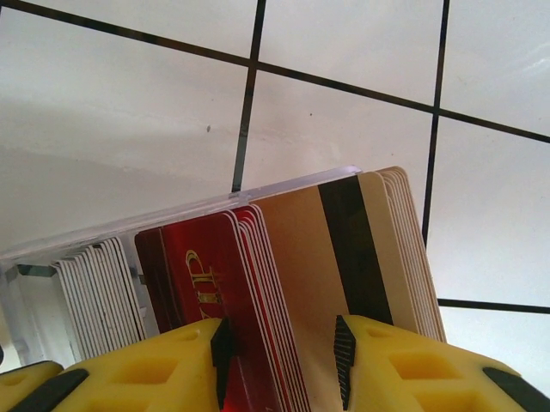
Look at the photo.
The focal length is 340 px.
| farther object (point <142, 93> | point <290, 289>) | Point <142, 93>. |
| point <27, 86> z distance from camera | 12.8 cm. |
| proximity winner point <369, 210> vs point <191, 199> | Point <369, 210>. |
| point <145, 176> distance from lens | 13.9 cm. |
